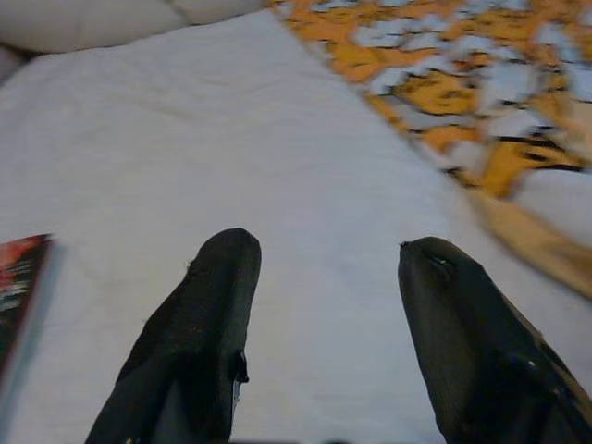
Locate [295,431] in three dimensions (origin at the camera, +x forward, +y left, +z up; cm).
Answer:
(26.2, 0.4, -14.5)

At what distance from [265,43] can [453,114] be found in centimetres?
52.6

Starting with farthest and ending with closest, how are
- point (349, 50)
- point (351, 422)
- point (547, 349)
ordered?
point (349, 50)
point (351, 422)
point (547, 349)

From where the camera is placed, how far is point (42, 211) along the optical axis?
1.546 ft

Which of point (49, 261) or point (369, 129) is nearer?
point (49, 261)

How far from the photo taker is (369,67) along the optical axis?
2.127ft

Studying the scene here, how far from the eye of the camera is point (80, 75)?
859mm

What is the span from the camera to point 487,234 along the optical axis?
0.353m

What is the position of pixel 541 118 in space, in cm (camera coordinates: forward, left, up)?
(33.9, -21.9, 9.6)

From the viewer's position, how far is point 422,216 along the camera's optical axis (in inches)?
14.94

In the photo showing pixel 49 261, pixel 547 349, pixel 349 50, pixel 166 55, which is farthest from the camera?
pixel 166 55

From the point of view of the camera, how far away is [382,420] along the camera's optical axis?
0.262 metres

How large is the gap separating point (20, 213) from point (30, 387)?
26.8cm

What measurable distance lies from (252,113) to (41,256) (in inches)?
14.06

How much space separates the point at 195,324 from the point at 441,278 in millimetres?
50

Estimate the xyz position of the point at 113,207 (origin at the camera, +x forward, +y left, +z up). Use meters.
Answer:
(0.459, 0.230, 0.020)

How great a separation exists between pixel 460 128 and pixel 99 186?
0.470 m

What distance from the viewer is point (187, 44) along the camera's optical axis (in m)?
0.915

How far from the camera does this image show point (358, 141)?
0.497m

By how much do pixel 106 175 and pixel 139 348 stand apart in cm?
51.9

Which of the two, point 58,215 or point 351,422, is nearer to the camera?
point 351,422

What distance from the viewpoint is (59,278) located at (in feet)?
1.242

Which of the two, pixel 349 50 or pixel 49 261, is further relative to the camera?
pixel 349 50
